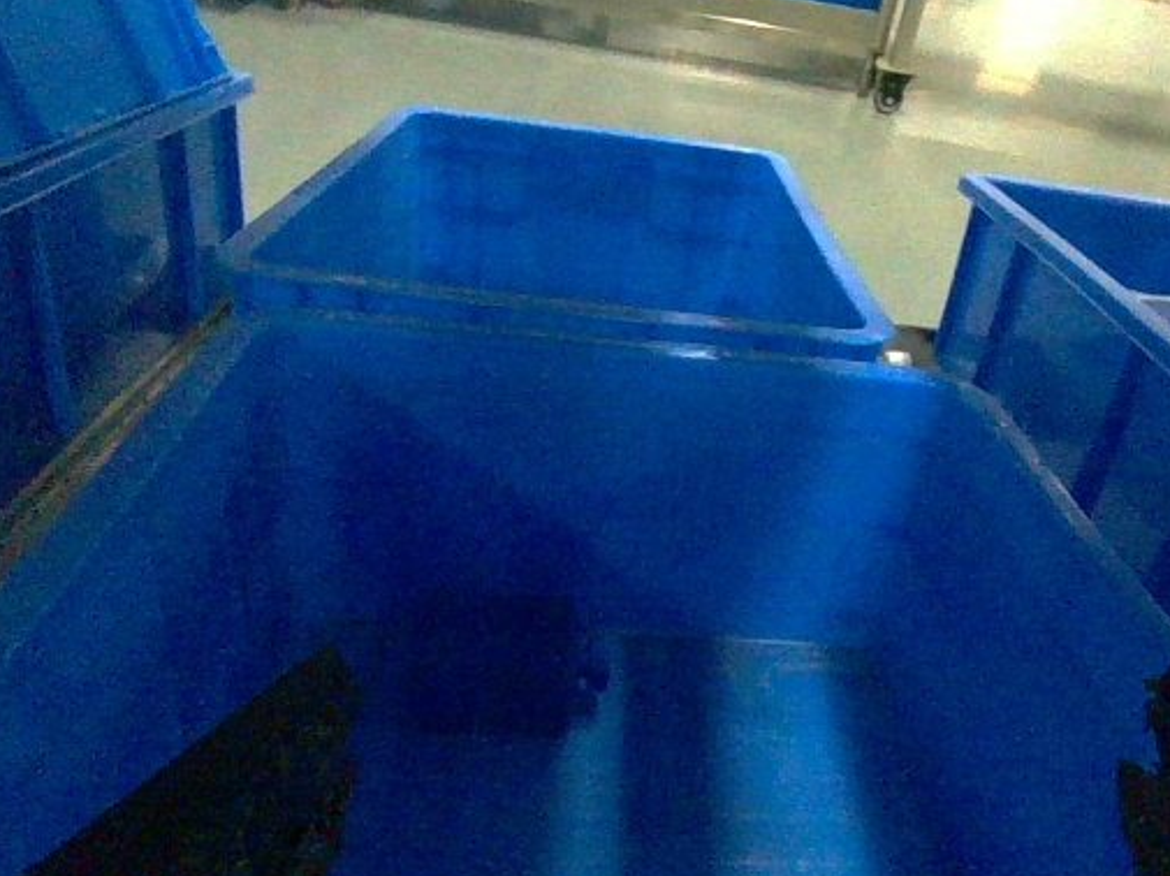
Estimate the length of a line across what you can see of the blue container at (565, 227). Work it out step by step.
True size ≈ 32.2 cm
Edge pixels: (281, 203), (839, 251)
Apparent size = √((839 − 281)² + (251 − 203)²) = 560 px
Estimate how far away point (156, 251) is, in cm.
65.9
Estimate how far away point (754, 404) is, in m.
0.42
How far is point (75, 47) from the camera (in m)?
0.55
